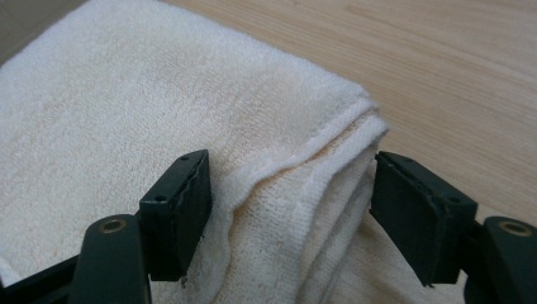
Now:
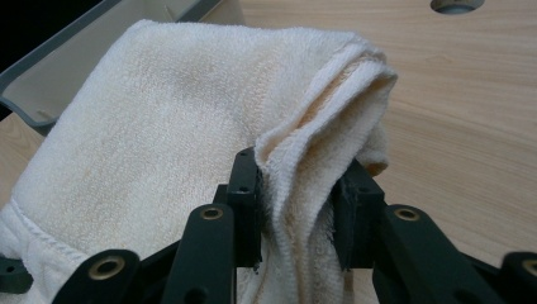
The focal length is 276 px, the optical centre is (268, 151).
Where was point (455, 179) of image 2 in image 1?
[441, 123]
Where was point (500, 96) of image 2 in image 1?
[506, 24]
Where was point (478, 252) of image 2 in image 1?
hidden
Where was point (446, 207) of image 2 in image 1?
[427, 158]
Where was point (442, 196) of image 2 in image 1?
[423, 145]
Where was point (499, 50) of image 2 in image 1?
out of view
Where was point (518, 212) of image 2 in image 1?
[518, 169]
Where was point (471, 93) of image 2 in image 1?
[470, 17]
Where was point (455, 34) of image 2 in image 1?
out of view
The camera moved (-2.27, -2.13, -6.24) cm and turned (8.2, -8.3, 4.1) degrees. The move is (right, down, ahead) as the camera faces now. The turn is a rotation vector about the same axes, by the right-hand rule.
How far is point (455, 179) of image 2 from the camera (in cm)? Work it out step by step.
In image 1: (441, 123)
Lens distortion: small
With the camera's turn undone = (441, 123) rotated by (-8.2, 8.3, -4.1) degrees = (500, 147)
Disparity in x = 500 − 455 = 45 px
Pixels from centre = 500 − 268 = 232 px
Depth = (focal length × move right − pixels from centre × move ahead) / disparity = (276 × (-2.27) − 232 × (-6.24)) / 45 = (-626.52 − (-1447.68)) / 45 = 821.16 / 45 = 18.2 cm
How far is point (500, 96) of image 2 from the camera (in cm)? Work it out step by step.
In image 1: (506, 24)
Lens distortion: small
With the camera's turn undone = (506, 24) rotated by (-8.2, 8.3, -4.1) degrees = (557, 36)
Disparity in y = 36 − 96 = -60 px
Pixels from centre = 36 − 151 = -115 px
Depth = (focal length × move down − pixels from centre × move ahead) / disparity = (276 × (-2.13) − (-115) × (-6.24)) / (-60) = (-587.88 − 717.6) / (-60) = -1305.48 / (-60) = 21.8 cm
